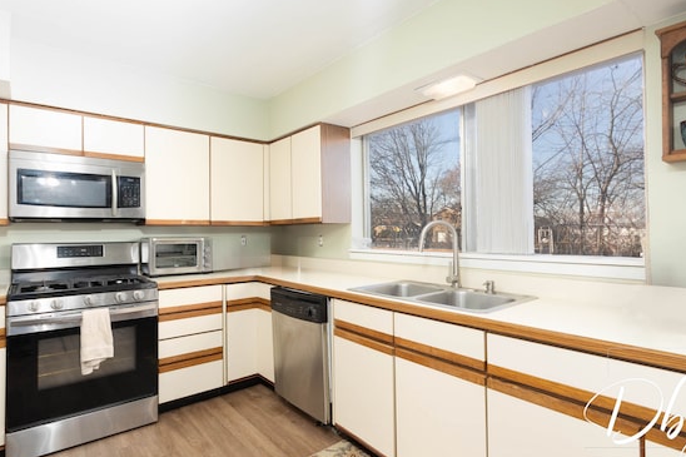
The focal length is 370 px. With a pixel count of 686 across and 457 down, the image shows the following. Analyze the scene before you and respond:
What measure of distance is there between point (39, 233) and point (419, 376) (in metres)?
2.72

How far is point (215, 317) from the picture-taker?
2.74m

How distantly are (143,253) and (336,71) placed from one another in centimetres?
203

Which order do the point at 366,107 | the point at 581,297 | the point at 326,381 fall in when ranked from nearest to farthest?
1. the point at 581,297
2. the point at 326,381
3. the point at 366,107

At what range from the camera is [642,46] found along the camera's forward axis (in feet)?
5.49

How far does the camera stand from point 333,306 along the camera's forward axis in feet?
7.35

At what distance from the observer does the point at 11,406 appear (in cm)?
190

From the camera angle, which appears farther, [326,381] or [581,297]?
[326,381]

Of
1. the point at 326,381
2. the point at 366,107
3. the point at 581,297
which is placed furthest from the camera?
the point at 366,107

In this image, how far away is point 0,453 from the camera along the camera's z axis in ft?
6.27

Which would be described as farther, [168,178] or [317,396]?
[168,178]

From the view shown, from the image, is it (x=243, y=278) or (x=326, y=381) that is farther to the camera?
(x=243, y=278)

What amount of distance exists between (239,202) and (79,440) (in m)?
2.04

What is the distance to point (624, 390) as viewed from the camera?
118 centimetres

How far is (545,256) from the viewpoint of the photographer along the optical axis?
6.83 feet

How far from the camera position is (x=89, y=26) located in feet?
7.42

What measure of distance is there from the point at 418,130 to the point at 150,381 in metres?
2.57

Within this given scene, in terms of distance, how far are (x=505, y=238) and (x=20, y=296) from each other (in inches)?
108

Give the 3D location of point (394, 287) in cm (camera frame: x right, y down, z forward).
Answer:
(34, 40, 251)

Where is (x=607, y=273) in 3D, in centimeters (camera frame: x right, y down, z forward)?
(121, 21, 178)

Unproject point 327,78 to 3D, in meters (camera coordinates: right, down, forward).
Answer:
(-0.13, -1.16, 2.88)

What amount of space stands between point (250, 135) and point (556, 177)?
2.58 meters

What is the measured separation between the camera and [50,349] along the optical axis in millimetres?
2019
